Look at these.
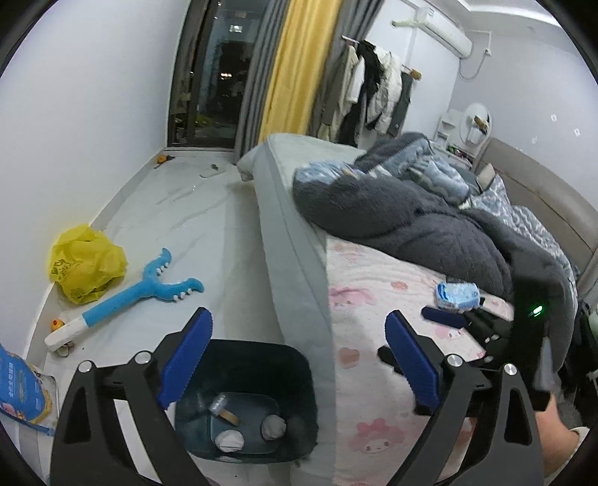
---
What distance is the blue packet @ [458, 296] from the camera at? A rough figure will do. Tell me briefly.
About 30 centimeters.

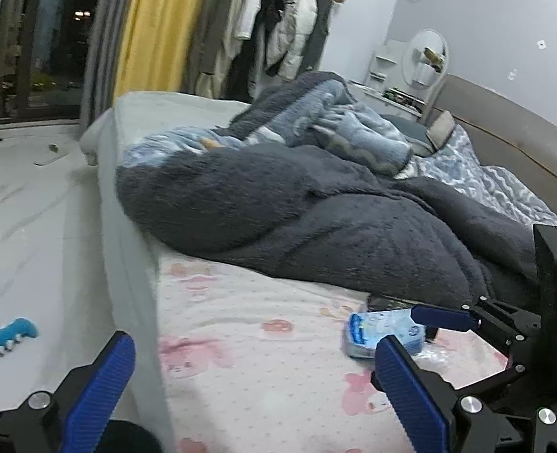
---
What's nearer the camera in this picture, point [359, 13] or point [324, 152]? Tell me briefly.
point [324, 152]

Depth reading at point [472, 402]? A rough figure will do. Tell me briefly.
Close to 7 centimeters.

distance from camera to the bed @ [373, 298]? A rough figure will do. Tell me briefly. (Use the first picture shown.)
That's 31 centimeters.

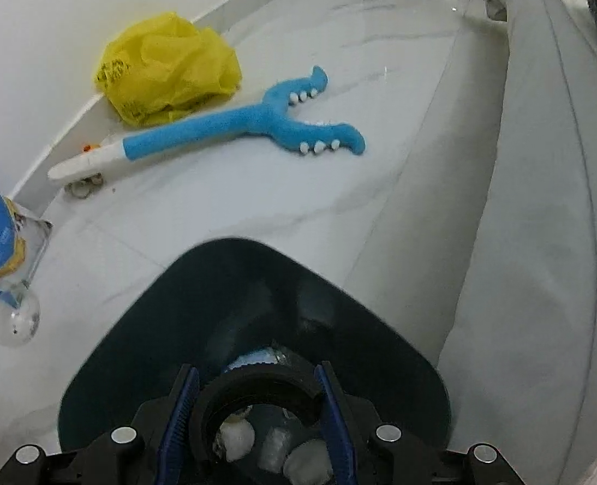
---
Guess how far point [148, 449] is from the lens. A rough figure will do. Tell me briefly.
Looks like 6 centimeters.

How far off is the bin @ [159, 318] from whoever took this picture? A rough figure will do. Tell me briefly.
24 centimeters from the camera.

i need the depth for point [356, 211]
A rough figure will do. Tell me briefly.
Close to 57 centimeters.

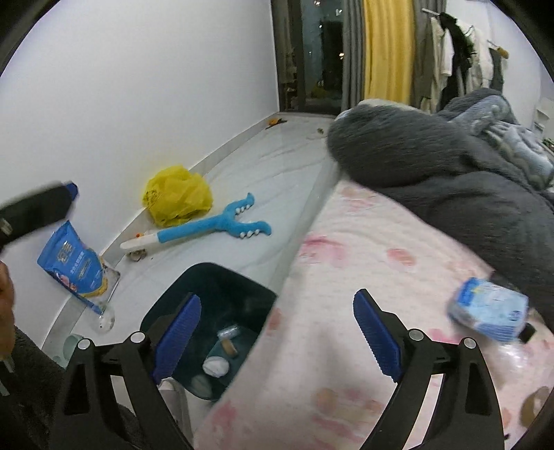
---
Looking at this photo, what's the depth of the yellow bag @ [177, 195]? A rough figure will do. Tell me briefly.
87 centimeters.

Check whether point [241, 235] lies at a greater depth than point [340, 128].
yes

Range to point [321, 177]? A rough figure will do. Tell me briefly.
Its depth is about 114 centimeters.

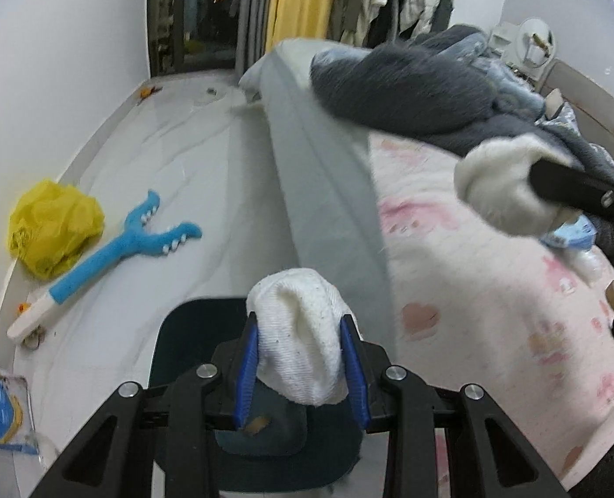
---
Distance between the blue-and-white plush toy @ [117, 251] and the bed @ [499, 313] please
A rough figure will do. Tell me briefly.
I'd say 78 centimeters.

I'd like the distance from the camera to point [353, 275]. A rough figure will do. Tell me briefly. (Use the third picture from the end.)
Somewhere near 51 centimeters.

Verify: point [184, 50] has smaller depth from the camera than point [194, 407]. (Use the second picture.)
no

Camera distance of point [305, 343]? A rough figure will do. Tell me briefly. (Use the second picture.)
It's about 28 centimeters away.

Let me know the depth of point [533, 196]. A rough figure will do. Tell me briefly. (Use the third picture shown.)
Estimated at 20 centimeters.

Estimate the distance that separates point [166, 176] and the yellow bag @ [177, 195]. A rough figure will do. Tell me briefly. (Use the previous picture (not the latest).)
It comes to 13 centimeters.

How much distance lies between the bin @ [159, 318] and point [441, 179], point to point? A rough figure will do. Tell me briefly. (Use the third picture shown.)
roughly 55 centimeters

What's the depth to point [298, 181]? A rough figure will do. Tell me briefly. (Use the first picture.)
It's 47 centimeters away.

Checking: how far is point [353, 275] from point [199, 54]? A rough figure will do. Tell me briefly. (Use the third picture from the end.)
They're about 58 centimeters apart.

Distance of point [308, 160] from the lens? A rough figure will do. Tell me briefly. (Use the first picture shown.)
It's about 81 centimeters away.

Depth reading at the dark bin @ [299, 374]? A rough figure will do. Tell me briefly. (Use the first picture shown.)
Depth: 39 centimeters.

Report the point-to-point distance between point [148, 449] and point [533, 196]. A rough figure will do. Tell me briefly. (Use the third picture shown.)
I'd say 27 centimeters.

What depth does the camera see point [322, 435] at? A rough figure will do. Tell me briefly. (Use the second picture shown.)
Roughly 20 centimeters from the viewpoint.

